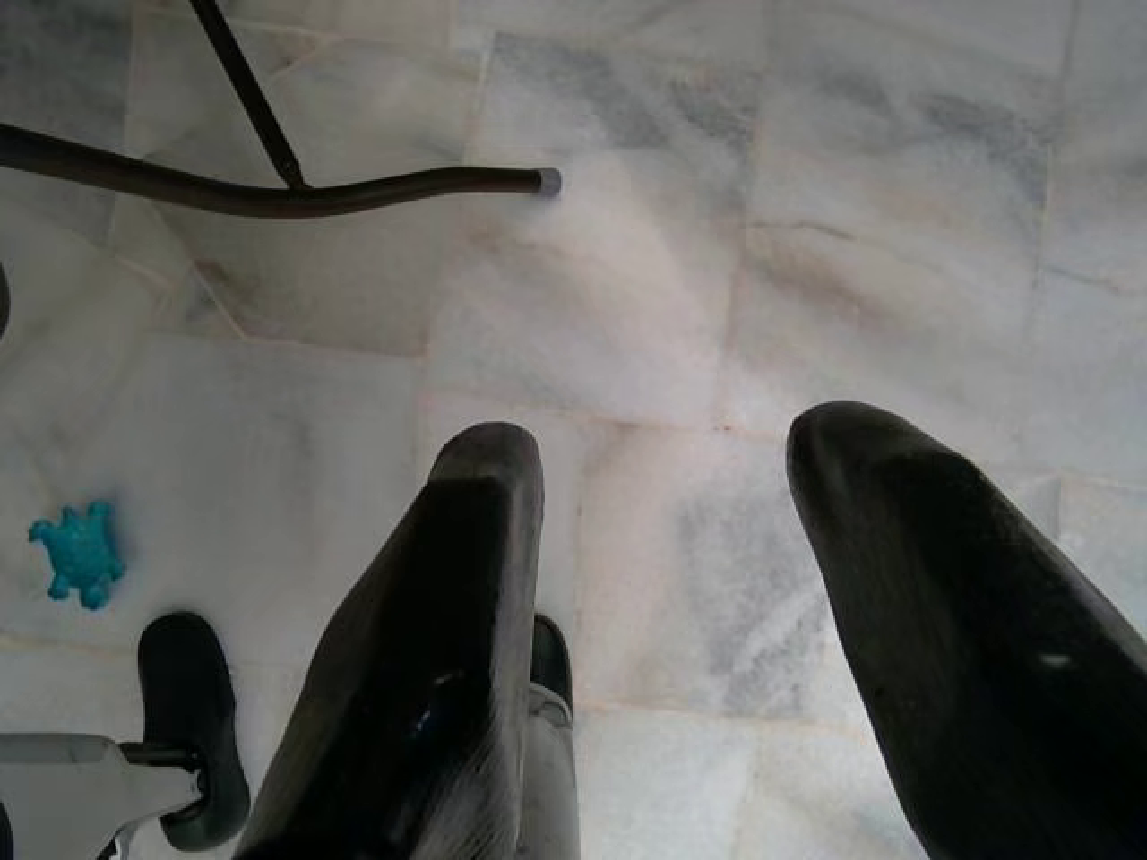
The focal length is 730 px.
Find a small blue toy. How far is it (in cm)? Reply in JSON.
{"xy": [81, 547], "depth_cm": 62.2}
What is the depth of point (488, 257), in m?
0.681
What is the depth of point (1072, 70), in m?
0.723
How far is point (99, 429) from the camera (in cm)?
65.4
